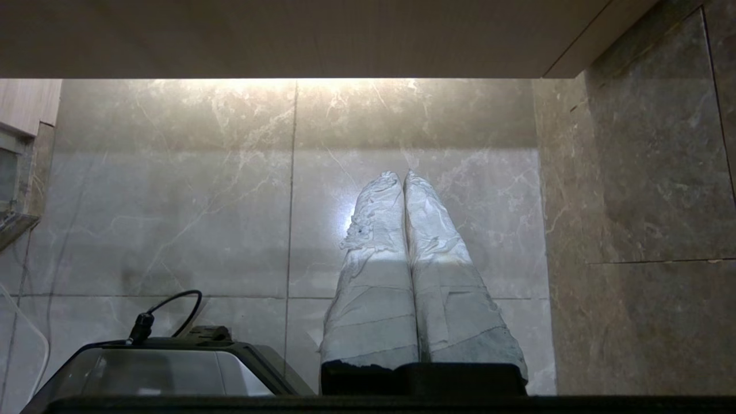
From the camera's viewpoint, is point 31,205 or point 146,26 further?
point 31,205

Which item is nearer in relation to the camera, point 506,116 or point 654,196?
point 654,196

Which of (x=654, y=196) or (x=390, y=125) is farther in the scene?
(x=390, y=125)

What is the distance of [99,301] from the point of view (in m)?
0.765

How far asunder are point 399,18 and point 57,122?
0.828 meters

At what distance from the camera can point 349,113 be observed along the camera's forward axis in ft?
2.691

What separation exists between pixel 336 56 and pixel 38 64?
0.489m

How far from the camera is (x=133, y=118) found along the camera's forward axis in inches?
32.69

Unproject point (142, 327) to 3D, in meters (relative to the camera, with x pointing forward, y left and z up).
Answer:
(0.568, 0.348, -0.185)

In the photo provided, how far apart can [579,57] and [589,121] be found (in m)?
0.108

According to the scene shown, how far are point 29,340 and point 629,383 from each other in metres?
1.103

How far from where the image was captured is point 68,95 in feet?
2.767

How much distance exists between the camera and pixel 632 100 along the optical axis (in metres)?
0.502

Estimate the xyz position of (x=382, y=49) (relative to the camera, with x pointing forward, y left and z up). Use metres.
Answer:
(0.543, -0.021, 0.232)

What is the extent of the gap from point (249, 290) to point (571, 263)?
0.624m

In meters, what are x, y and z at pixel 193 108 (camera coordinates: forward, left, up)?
(0.830, 0.393, 0.222)

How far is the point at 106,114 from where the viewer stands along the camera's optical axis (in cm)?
83.4

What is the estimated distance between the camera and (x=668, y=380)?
46.8 cm

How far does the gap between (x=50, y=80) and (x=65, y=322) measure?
52.8cm

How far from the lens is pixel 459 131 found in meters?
0.809

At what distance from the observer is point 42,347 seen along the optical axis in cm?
75.4
